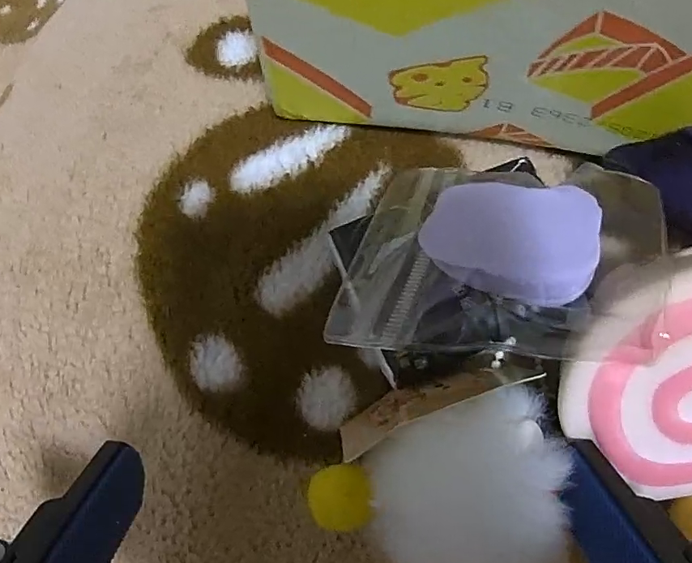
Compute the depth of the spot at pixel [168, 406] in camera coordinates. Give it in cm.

About 13.8cm.

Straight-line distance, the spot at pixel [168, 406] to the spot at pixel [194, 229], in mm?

The distance is about 55mm.

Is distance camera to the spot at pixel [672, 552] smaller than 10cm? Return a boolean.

true

